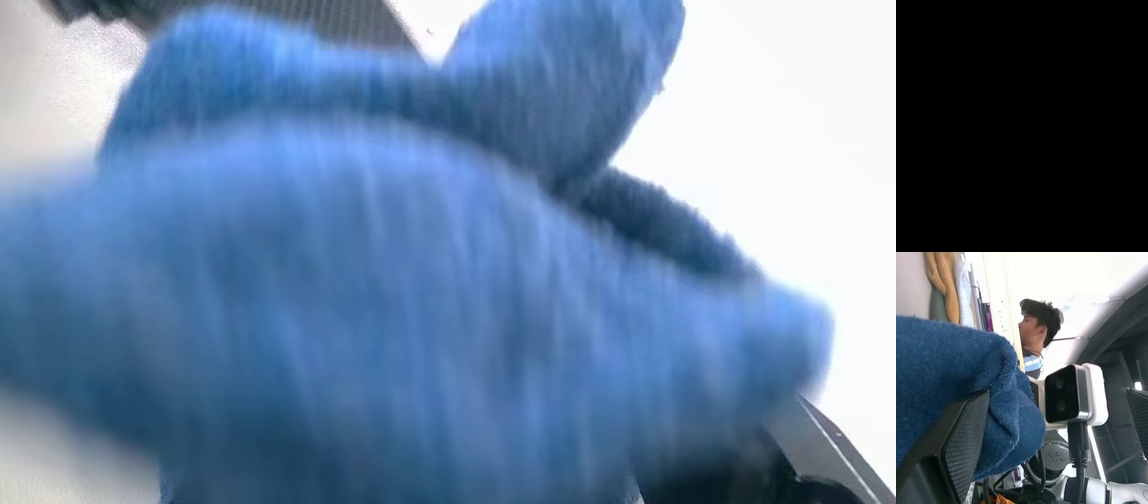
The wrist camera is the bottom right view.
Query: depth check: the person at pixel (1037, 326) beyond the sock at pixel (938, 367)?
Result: yes
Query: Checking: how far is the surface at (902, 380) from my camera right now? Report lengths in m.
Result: 0.087 metres
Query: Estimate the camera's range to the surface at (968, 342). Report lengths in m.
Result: 0.100 metres
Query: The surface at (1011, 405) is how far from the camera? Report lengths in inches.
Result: 4.2 inches
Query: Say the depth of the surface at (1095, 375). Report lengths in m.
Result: 0.165 metres
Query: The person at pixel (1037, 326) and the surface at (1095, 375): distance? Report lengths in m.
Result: 0.847 metres
